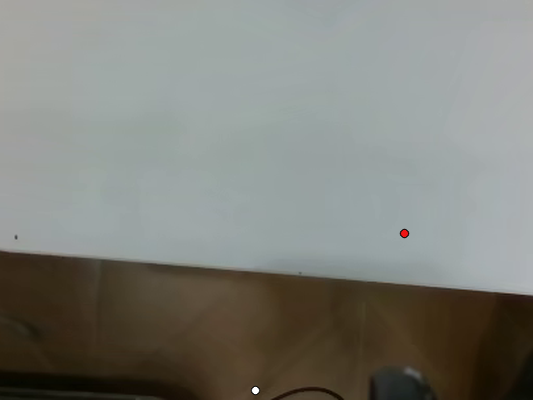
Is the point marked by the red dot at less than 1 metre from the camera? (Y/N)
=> Y
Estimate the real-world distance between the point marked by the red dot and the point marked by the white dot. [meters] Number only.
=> 0.84
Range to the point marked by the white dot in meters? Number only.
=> 1.21
